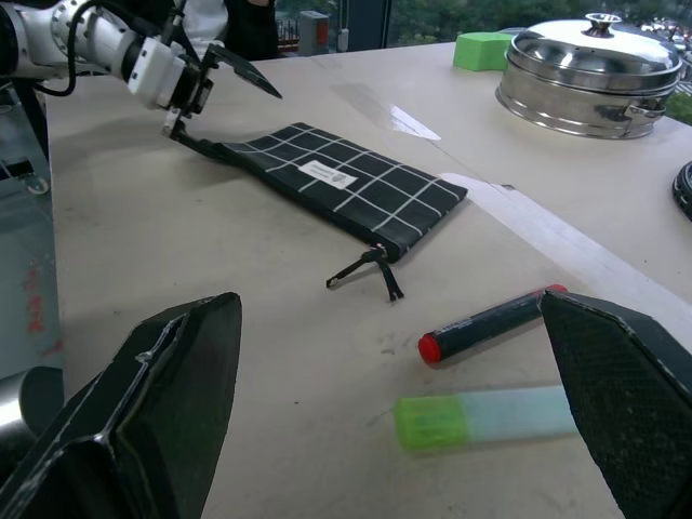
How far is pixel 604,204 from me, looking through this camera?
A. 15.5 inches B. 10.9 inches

A.

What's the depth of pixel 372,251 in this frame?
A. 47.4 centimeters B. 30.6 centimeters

B.

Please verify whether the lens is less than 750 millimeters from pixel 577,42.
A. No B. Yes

B.

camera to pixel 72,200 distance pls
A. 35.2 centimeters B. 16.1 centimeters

A.

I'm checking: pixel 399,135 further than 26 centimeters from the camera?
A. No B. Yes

B.

